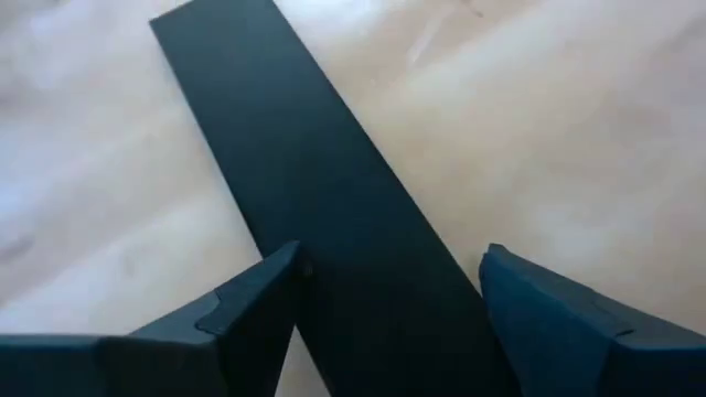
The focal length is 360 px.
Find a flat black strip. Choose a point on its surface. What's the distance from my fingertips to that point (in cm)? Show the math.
Where the fingertips would meet: pixel (388, 264), depth ~ 11.0 cm
Flat black strip: pixel (298, 143), depth ~ 12.0 cm
Ahead = object depth - fingertip depth = 12.0 - 11.0 = 1.0 cm
Right of the fingertips ~ -2.9 cm
Down from the fingertips ~ -3.8 cm
Total distance = sqrt(ahead**2 + right**2 + down**2) = sqrt(1.0**2 + (-2.9)**2 + (-3.8)**2) = 4.9 cm
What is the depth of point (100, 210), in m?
0.126
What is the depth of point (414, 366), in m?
0.097
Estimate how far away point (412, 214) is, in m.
0.111
